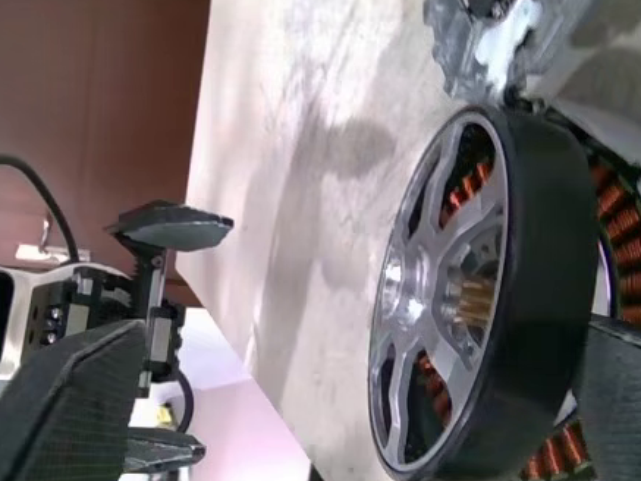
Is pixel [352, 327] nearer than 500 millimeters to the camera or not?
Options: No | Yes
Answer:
Yes
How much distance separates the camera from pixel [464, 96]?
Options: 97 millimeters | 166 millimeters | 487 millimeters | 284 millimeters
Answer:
166 millimeters
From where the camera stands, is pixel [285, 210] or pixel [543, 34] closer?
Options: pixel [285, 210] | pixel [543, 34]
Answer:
pixel [543, 34]
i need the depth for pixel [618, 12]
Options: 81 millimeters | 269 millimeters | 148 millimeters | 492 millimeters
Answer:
148 millimeters
